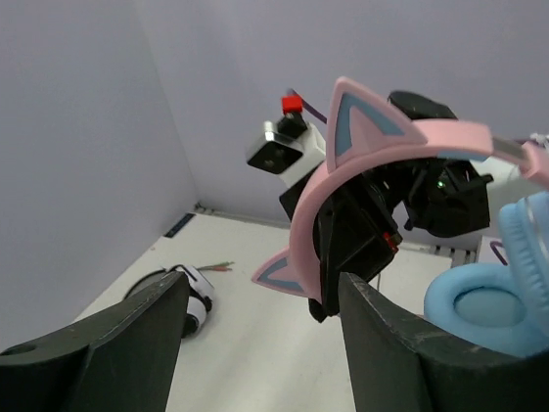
Input: In which lateral direction, left or right, does the pink cat-ear headband at (x=371, y=136) sit relative to the gripper?
Output: Right.
Input: Camera view: the headphones at (x=462, y=298) left or right of the gripper?
Output: Right.
Input: How far does the hand have to reach forward to get level with the pink cat-ear headband at (x=371, y=136)? A rough figure will do.
Output: 88 millimetres.
Input: Are my fingertips within 100 millimetres of the cat ear at (x=277, y=276)? Write 1 for yes and 0 for no.
Output: 0
Input: Please estimate how far the headphones at (x=462, y=298) lies ahead of the gripper tips along its pointing axis. A rough figure will do.
Output: 63 millimetres.
